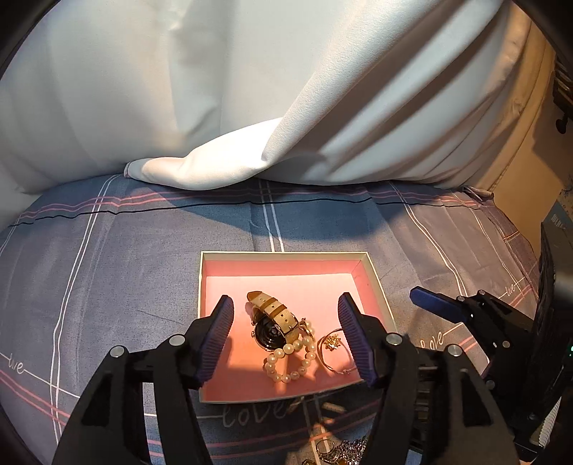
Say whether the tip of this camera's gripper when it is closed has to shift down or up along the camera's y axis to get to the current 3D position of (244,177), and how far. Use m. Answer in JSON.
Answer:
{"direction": "up", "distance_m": 0.102}

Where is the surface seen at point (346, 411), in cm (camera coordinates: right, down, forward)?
(6.3, 18.0, 17.3)

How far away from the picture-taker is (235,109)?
0.810 ft

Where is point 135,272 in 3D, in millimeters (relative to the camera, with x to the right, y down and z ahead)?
(-188, 40, 226)

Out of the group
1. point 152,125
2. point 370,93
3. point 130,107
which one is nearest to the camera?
point 370,93

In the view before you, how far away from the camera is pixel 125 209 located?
28.5 centimetres

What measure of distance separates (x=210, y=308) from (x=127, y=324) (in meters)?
0.102

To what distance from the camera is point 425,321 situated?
0.252 metres

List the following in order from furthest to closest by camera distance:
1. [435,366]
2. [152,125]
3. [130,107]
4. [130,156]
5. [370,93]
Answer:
1. [130,156]
2. [152,125]
3. [130,107]
4. [370,93]
5. [435,366]

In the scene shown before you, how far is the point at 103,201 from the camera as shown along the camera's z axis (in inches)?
11.00

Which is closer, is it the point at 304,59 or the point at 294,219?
the point at 304,59

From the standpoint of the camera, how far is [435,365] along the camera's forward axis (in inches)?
2.47

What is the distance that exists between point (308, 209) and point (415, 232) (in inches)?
8.50

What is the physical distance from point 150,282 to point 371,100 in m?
0.326

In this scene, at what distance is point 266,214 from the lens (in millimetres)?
331

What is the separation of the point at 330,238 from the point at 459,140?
13.93 inches

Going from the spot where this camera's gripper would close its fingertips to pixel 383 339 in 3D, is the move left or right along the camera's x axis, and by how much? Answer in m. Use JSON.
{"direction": "right", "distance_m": 0.041}

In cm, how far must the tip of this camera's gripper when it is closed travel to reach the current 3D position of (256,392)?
12.6

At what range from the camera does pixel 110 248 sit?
0.238m

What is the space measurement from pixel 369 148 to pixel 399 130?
0.058m

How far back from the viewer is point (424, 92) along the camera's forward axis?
0.675ft

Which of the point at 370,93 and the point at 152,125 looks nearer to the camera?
the point at 370,93

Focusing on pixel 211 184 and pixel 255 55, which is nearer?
pixel 255 55

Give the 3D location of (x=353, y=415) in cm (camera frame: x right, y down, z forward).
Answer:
(7.1, 18.5, 17.1)

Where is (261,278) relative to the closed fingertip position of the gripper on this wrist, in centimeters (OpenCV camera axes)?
(-2.9, 1.0, 13.2)

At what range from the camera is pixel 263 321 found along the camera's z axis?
220 millimetres

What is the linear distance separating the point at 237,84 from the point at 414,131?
10.04 inches
